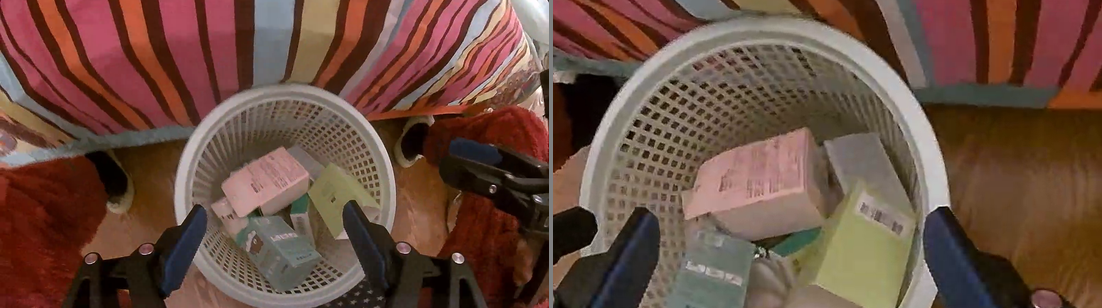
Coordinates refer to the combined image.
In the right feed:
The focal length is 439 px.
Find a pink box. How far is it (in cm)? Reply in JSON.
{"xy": [765, 184], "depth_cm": 29.7}
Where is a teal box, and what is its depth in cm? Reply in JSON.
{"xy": [711, 296], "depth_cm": 25.2}
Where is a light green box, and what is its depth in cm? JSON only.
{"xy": [858, 258], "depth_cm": 23.4}
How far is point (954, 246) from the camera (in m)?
0.095
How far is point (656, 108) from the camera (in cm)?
30.5
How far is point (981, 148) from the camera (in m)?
0.412
